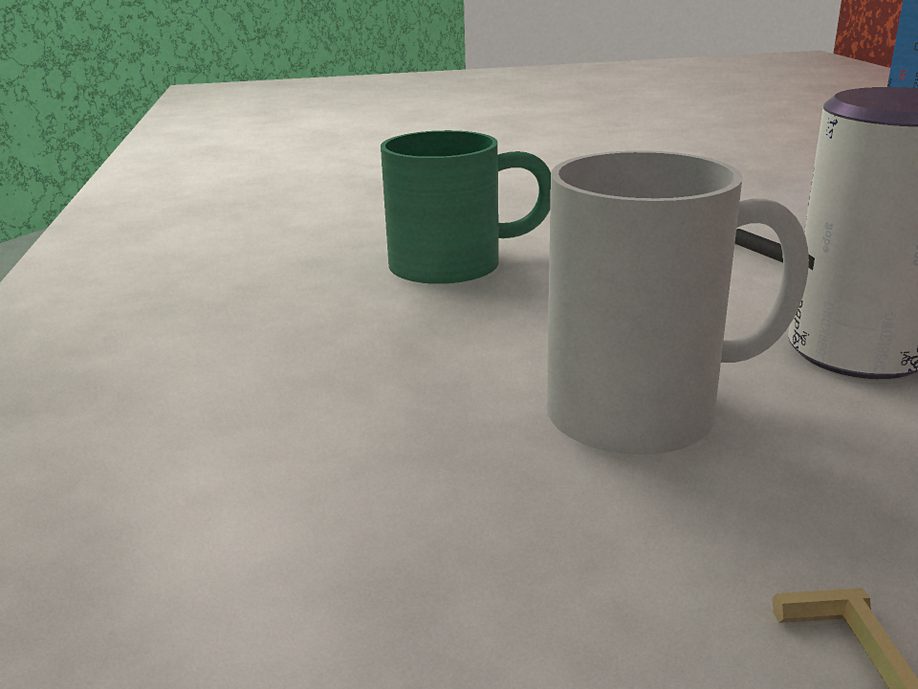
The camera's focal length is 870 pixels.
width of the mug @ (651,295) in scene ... 108 millimetres
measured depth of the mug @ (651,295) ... 323 millimetres
